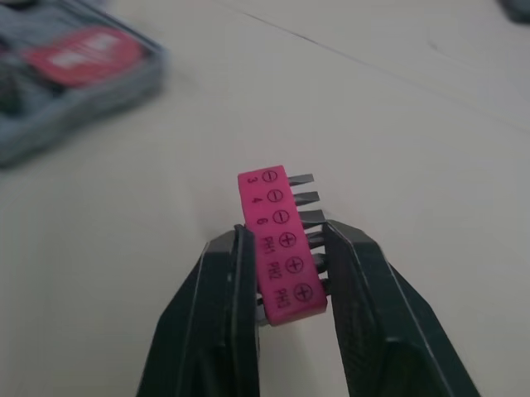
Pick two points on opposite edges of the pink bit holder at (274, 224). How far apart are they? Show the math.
True span ≈ 4.7 cm
Edges: (260, 169), (299, 319)
Span in pixels = √((299 − 260)² + (319 − 169)²) = 155 px
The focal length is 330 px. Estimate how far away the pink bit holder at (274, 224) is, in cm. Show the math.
Distance = focal length × true span / span in pixels = 330 × 4.7 / 155 = 10.0 cm
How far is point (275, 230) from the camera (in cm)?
9.6
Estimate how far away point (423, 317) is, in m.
0.060
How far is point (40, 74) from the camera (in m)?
0.188
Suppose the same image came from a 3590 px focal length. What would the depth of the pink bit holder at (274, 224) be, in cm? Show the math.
Distance = focal length × true span / span in pixels = 3590 × 4.7 / 155 = 108.9 cm
